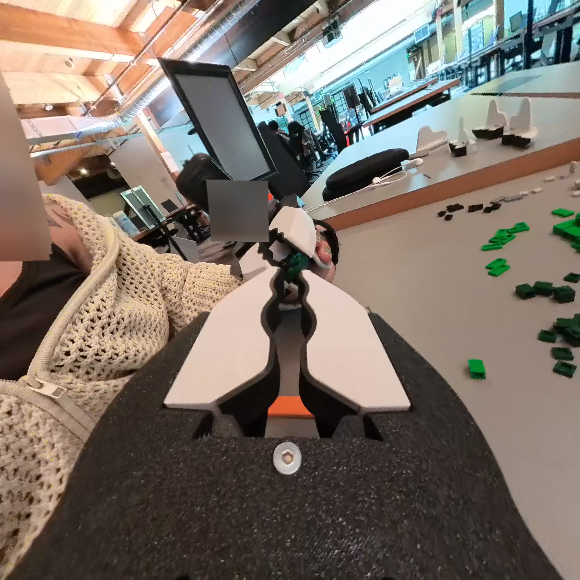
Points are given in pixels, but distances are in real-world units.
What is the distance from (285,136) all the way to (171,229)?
2620mm

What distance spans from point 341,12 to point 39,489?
7.611 meters

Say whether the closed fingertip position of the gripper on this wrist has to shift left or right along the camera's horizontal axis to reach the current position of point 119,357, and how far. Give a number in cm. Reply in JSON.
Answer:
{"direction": "left", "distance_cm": 17.0}

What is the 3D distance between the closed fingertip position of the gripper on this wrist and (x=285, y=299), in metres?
0.086

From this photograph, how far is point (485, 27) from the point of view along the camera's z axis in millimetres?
4313

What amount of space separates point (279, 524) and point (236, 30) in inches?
227.84

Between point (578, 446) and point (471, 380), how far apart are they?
0.165 ft

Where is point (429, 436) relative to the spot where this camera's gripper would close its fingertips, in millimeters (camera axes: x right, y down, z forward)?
(33, 44, -86)

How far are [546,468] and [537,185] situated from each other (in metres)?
0.354

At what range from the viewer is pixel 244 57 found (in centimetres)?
411.7

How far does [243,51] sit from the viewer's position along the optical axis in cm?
408.5

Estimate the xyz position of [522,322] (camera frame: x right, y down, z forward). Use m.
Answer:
(0.172, 0.024, 0.180)

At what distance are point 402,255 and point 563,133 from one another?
0.287m

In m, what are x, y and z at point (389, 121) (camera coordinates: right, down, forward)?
(0.974, -1.646, 2.374)

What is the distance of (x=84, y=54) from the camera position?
3.337 metres

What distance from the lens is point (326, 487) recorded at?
0.149 ft

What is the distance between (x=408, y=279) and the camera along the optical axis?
0.896 feet

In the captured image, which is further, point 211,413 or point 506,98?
point 506,98

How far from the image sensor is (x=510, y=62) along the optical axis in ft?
13.267

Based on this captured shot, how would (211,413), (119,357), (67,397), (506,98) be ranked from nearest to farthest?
(211,413), (67,397), (119,357), (506,98)

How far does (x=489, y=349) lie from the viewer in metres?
0.174

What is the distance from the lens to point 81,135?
4143 millimetres

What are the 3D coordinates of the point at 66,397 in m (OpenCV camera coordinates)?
(-0.184, 0.088, 0.200)

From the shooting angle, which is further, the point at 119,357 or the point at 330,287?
the point at 119,357

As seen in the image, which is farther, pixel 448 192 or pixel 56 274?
pixel 448 192

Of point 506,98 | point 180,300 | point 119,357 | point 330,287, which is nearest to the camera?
point 330,287

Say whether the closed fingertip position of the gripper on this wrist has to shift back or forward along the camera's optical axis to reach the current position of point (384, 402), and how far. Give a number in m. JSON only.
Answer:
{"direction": "back", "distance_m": 0.079}
